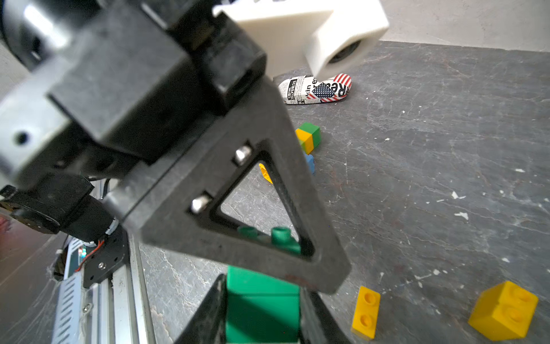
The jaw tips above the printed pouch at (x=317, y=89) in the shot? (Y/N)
N
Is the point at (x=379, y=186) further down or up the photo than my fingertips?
Up
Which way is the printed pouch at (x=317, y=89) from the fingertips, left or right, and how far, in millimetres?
Right: 103 millimetres
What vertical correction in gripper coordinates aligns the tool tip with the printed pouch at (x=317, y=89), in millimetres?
Up: 54 millimetres
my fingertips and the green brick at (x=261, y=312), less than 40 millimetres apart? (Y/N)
Y
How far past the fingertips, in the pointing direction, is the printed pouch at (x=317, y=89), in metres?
0.358 metres
